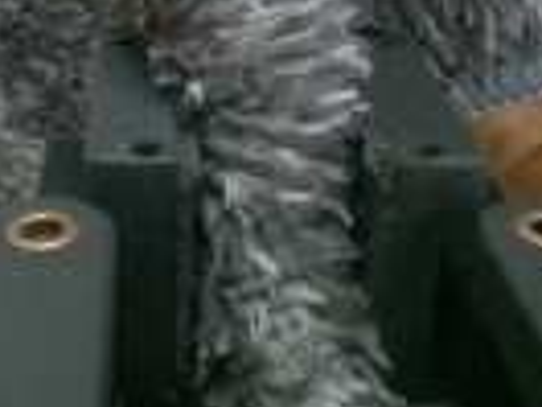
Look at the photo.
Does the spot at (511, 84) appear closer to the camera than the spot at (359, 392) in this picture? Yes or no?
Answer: no
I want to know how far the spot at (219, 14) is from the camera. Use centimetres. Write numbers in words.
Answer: nine centimetres
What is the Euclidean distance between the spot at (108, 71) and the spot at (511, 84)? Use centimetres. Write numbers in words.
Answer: five centimetres
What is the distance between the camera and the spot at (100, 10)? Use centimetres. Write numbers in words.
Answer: eleven centimetres
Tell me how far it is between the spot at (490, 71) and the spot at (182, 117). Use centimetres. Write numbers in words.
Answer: four centimetres
